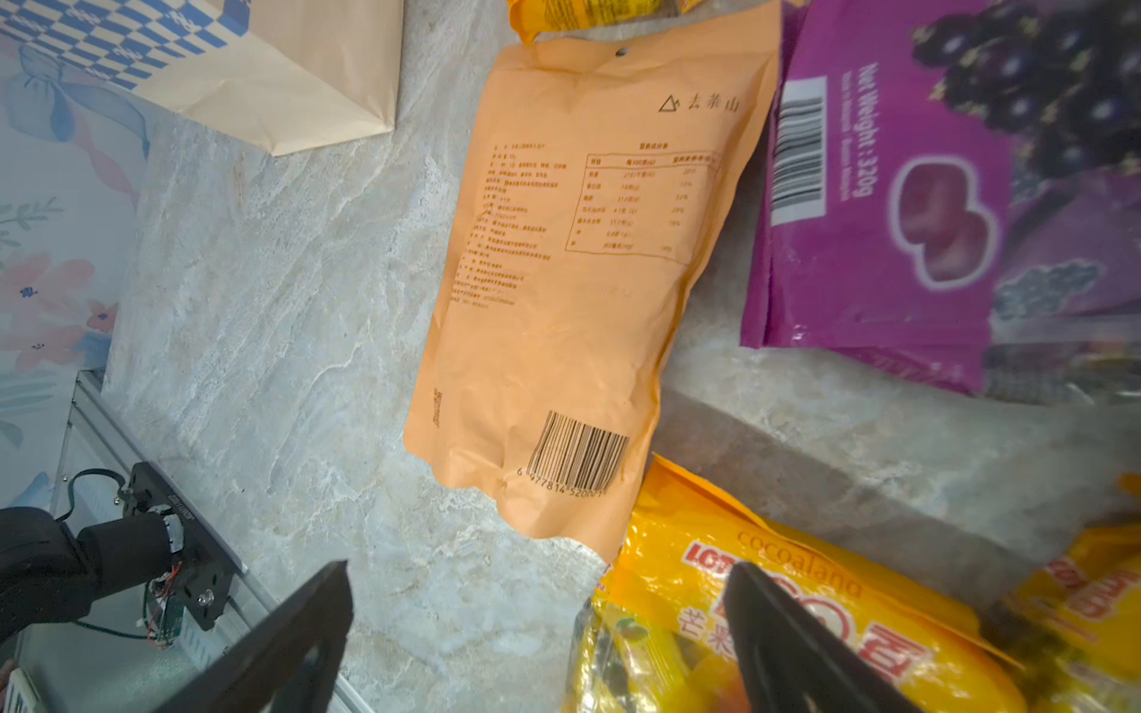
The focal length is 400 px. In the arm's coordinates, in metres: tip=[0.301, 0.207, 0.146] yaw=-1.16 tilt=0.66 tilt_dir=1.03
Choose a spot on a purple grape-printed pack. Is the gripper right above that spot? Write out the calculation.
Purple grape-printed pack: at (894, 202)
Spot straight below the gripper: (637, 487)
Offset right in the picture ≈ 0.090 m
Offset up in the picture ≈ 0.101 m
Picture right, in the arm's axes = (cos(yaw), sin(yaw)) = (cos(-1.16), sin(-1.16)) = (0.399, -0.917)
Picture up, in the arm's axes = (-sin(yaw), cos(yaw)) = (0.917, 0.399)
Move = offset right × picture right + offset up × picture up = 0.090 × (0.399, -0.917) + 0.101 × (0.917, 0.399) = (0.129, -0.042) m
Goal = tip + move = (0.301, 0.207) + (0.129, -0.042) = (0.430, 0.165) m
Distance to move = √(0.129² + (-0.042)²) = 0.136 m
Lined up (within 0.02 m)? 0.136 ≥ 0.02, so no
